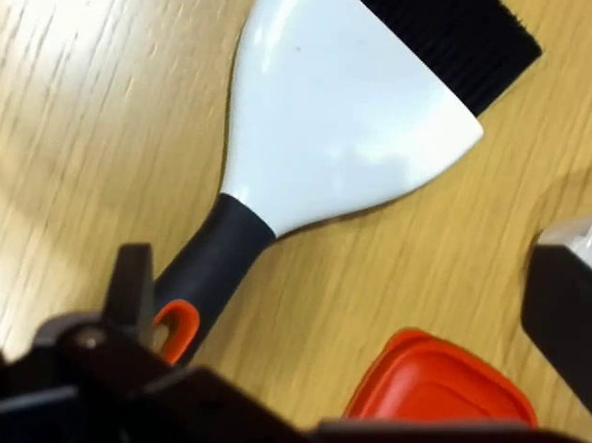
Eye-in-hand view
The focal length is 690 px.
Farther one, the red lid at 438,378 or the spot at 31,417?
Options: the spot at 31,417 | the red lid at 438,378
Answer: the red lid at 438,378
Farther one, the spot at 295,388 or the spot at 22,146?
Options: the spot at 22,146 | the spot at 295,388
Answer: the spot at 295,388
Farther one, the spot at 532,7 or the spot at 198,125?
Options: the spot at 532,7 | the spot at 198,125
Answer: the spot at 532,7
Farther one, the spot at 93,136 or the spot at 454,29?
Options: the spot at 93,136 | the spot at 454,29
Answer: the spot at 454,29
